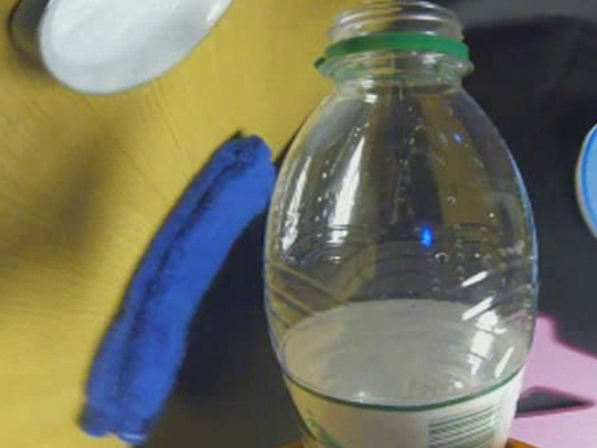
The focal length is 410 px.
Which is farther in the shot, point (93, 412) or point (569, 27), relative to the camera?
point (569, 27)

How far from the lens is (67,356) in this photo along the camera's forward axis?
0.27m

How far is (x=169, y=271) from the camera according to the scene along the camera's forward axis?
0.38 m

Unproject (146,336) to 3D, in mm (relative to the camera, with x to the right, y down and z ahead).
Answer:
(-155, 112, 364)

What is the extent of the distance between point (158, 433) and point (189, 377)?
10.0 centimetres

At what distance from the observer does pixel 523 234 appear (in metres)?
0.08

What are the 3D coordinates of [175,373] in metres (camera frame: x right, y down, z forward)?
(-0.158, 0.188, 0.438)

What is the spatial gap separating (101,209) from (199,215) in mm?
135

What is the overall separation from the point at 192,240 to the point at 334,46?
0.34 meters

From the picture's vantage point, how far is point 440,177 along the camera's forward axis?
78 mm

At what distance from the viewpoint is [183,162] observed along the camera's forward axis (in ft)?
1.14

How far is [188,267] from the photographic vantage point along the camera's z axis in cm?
41.0

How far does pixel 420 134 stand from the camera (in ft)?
0.26

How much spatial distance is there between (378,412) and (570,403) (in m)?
0.44

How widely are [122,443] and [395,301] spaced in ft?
1.67

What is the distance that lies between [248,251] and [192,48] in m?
0.30

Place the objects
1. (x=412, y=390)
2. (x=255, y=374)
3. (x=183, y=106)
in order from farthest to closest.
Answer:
(x=255, y=374) → (x=183, y=106) → (x=412, y=390)

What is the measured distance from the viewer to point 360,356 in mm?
80

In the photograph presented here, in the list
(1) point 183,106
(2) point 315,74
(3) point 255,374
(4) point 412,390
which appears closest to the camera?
(4) point 412,390

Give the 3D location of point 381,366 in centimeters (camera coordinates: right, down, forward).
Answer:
(1.7, 3.3, 7.8)

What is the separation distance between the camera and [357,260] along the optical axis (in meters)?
0.08

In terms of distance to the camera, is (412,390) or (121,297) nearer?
(412,390)

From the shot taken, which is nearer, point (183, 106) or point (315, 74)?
point (183, 106)
